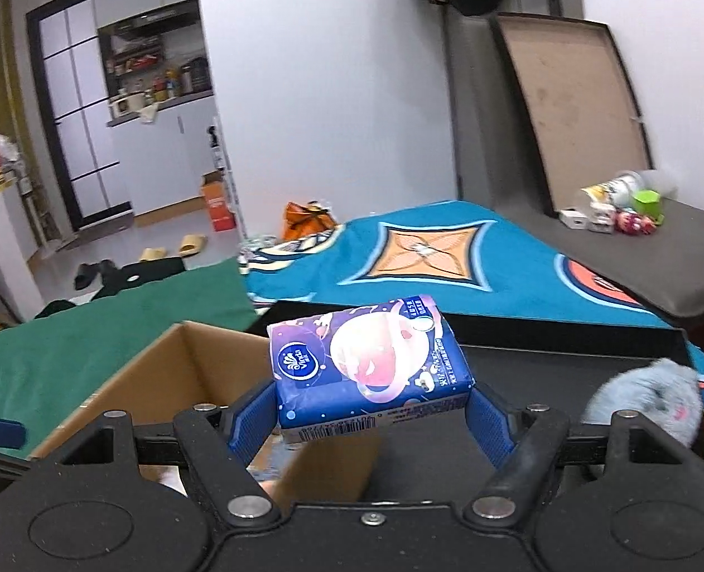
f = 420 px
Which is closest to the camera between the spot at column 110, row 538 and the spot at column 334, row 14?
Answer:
The spot at column 110, row 538
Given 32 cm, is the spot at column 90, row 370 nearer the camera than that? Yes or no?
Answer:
No
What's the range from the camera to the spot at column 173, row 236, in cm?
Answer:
219.5 cm
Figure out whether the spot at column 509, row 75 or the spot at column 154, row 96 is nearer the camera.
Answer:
The spot at column 509, row 75
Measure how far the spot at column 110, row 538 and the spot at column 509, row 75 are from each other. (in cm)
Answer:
81.3 cm
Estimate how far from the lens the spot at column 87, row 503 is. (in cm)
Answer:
5.0 cm
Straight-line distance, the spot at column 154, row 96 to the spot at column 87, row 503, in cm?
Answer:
298.0 cm
